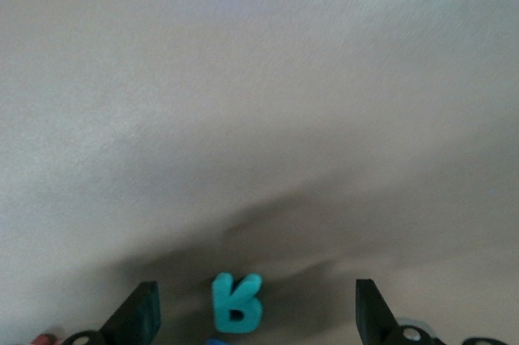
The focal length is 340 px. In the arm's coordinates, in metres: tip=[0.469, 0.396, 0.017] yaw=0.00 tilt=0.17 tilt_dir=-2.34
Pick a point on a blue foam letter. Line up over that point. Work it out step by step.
Blue foam letter: at (238, 311)
Going straight down, the gripper lands at: (265, 261)
Offset right in the picture ≈ -0.016 m
Offset up in the picture ≈ -0.033 m
Picture right, in the arm's axes = (cos(yaw), sin(yaw)) = (cos(0.00), sin(0.00)) = (1.000, 0.000)
Picture up, in the arm's axes = (-sin(yaw), cos(yaw)) = (0.000, 1.000)
Move = offset right × picture right + offset up × picture up = -0.016 × (1.000, 0.000) + (-0.033) × (0.000, 1.000) = (-0.016, -0.033) m
Goal = tip + move = (0.469, 0.396) + (-0.016, -0.033) = (0.453, 0.363) m
Distance to move = √((-0.016)² + (-0.033)²) = 0.037 m
Lined up to begin with (within 0.02 m)? 0.037 ≥ 0.02, so no
